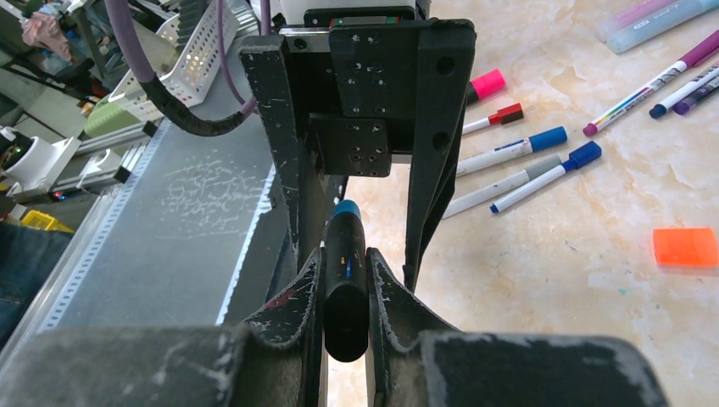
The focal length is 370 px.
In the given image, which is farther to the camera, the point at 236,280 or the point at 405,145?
the point at 236,280

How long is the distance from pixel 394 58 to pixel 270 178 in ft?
1.248

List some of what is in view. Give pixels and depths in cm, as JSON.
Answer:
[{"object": "orange block", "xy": [684, 246], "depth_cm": 24.7}]

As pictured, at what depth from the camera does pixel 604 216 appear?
293mm

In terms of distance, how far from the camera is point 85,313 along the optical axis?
54.7 centimetres

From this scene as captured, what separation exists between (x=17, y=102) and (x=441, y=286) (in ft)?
17.602

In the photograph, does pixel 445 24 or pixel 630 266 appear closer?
pixel 445 24

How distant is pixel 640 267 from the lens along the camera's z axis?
0.865 feet

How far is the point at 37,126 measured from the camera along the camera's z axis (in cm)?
390.7

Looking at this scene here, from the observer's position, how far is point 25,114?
3.986m

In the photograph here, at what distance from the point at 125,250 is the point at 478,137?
1.839ft

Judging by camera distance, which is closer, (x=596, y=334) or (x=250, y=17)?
(x=596, y=334)

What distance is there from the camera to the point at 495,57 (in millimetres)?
443

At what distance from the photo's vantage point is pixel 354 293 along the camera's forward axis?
101mm

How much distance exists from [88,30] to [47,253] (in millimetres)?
3051

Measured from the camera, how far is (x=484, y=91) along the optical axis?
409 mm

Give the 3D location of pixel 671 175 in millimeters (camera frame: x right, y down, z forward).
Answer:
(246, -24, 286)

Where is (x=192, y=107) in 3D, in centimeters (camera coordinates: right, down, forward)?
(-34.6, -20.5, 75.7)
